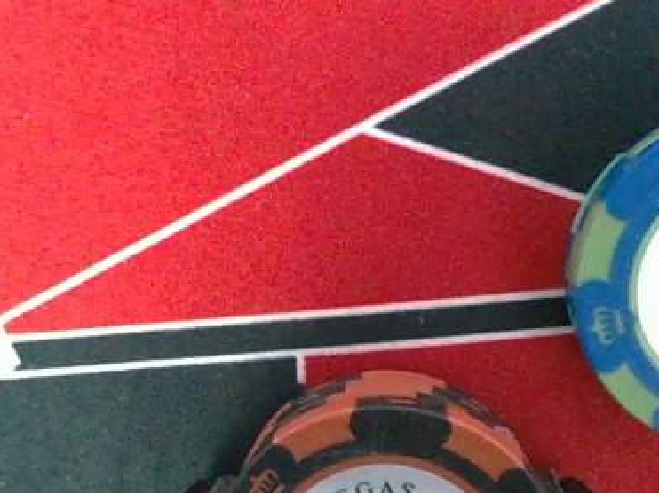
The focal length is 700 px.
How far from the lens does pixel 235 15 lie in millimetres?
86

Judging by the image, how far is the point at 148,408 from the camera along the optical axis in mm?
94

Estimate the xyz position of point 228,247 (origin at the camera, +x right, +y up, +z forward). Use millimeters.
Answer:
(-13, 0, 90)

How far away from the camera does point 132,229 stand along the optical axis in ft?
0.298

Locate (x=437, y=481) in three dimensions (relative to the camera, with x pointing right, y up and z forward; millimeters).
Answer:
(12, -26, 76)

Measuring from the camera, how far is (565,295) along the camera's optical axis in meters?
0.087

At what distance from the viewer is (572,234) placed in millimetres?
85

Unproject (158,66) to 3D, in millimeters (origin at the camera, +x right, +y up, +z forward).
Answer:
(-21, 22, 87)

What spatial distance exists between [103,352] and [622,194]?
6.8 centimetres

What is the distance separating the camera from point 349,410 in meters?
0.076

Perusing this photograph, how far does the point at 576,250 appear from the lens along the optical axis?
8.1 cm

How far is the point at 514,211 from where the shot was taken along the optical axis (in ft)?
0.285

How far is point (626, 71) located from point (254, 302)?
5.5cm

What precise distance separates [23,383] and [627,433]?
0.082 metres

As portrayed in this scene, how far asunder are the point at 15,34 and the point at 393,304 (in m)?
0.058

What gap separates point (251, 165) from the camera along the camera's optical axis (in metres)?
0.088

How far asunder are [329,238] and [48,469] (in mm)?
51

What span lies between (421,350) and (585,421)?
0.080 ft
